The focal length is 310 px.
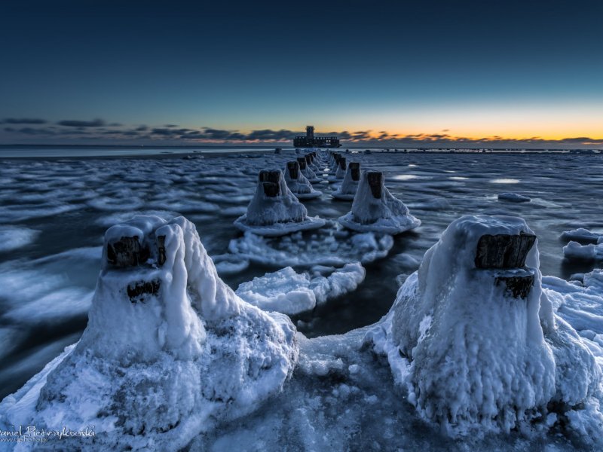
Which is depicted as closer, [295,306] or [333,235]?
[295,306]

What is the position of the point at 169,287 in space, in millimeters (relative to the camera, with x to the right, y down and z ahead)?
(-859, 401, 2068)

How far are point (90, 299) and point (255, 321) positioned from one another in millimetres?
3279

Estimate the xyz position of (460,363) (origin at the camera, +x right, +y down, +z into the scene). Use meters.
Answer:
(1.04, 0.90, 1.98)

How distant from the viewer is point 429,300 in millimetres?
2320

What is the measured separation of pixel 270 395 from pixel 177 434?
0.63 meters

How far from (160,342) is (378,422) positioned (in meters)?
1.56

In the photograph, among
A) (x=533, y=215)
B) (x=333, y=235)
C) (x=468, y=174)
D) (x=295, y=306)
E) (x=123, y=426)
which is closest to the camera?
(x=123, y=426)

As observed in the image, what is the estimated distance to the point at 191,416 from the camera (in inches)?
79.5

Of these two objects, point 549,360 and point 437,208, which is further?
point 437,208

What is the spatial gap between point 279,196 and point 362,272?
3363 millimetres

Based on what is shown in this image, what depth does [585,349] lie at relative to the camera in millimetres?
2179

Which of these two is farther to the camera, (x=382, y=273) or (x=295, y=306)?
(x=382, y=273)

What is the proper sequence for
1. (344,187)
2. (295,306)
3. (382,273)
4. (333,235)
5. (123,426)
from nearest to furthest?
(123,426) → (295,306) → (382,273) → (333,235) → (344,187)

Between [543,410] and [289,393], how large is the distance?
1.76m

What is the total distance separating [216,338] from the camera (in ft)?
7.65

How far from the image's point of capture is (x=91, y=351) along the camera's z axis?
6.73 ft

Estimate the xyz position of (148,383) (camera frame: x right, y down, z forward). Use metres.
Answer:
(-0.94, 0.98, 1.97)

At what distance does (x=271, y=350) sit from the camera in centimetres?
247

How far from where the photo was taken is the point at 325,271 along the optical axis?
5373mm

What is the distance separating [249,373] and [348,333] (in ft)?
4.80

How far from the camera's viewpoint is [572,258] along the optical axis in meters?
5.95

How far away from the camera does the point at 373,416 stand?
214 centimetres
